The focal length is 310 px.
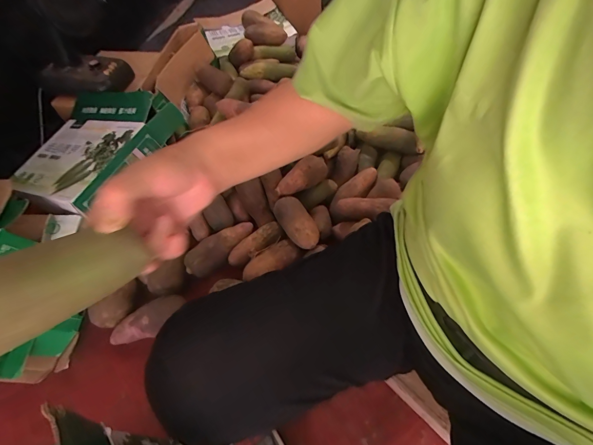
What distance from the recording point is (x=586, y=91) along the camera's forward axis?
0.503 ft

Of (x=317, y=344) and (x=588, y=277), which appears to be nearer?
(x=588, y=277)

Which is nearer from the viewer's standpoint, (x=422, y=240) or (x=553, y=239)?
(x=553, y=239)

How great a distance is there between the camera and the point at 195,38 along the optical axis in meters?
1.069

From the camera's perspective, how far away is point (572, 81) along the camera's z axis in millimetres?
159

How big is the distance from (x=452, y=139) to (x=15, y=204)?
2.658 feet

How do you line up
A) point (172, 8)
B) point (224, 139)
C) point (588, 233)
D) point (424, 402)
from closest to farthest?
point (588, 233)
point (224, 139)
point (424, 402)
point (172, 8)

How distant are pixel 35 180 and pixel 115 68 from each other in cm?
45.9

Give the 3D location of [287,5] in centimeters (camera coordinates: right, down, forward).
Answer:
(-3.7, -88.5, 127.6)

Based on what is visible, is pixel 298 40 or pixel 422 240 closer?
pixel 422 240

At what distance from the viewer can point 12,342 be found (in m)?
0.187

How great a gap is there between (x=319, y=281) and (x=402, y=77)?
203mm

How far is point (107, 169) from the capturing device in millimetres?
736

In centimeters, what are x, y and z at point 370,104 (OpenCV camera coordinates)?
(7.6, -12.1, 32.1)

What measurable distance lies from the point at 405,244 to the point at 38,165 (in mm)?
983

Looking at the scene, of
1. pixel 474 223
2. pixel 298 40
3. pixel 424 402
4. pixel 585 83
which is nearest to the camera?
pixel 585 83

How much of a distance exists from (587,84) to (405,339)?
10.71 inches

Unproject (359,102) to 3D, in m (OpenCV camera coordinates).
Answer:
(0.064, -0.122, 0.319)

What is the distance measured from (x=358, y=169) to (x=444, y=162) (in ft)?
2.114

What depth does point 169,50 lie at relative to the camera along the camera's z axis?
3.226 ft

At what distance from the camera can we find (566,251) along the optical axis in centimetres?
18.7

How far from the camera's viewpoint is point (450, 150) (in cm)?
24.5

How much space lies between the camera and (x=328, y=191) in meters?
0.829
